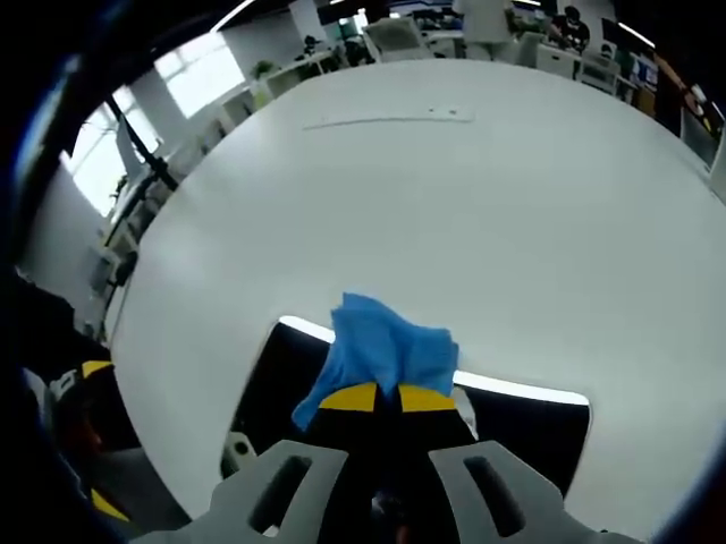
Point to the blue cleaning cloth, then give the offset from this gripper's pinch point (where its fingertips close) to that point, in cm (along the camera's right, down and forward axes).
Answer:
(386, 350), offset (-0.6, -1.9, -1.4)

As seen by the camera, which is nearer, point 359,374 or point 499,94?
point 359,374

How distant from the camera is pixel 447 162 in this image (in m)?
0.224

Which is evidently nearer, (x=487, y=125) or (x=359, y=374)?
(x=359, y=374)

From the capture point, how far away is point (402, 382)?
108 mm

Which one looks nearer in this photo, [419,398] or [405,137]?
[419,398]

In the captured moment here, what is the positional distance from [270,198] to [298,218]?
0.074m

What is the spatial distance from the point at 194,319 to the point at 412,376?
0.779 ft

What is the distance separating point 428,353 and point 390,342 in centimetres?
1.9

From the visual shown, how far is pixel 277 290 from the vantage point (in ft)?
0.633

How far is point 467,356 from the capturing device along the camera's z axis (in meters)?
0.133

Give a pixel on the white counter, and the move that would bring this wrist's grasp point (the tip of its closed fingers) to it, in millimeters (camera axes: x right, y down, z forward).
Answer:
[454,215], offset (54, -107, 60)

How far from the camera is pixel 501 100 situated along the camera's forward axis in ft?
0.964

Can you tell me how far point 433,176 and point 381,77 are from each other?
0.514 m

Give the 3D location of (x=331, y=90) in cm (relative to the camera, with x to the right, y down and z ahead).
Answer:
(-12.3, -52.4, 50.6)

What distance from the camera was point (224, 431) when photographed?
0.138 metres

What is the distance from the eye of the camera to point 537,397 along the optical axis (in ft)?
0.342

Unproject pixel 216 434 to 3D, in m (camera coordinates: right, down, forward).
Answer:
(-0.137, 0.135, 0.137)

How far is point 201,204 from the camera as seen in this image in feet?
1.117

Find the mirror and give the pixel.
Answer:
(534, 436)
